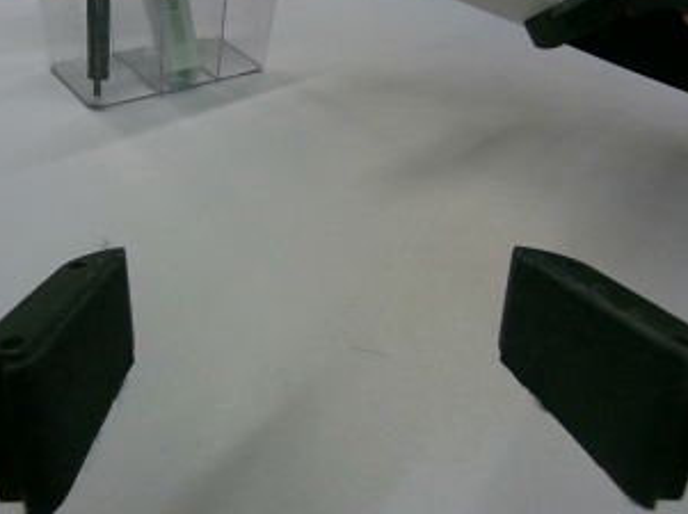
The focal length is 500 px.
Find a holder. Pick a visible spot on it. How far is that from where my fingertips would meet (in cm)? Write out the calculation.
Where the fingertips would meet: at (320, 273), depth ≈ 11.4 cm
Holder: at (156, 28), depth ≈ 26.3 cm
Ahead = object depth - fingertip depth = 26.3 - 11.4 = 14.9 cm
Right of the fingertips ≈ -7.5 cm
Down from the fingertips ≈ -12.0 cm
Total distance = sqrt(ahead^2 + right^2 + down^2) = sqrt(14.9^2 + (-7.5)^2 + (-12.0)^2) = 20.5 cm
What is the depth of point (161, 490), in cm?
13.8
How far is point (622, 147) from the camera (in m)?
0.351
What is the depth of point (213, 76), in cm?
31.2
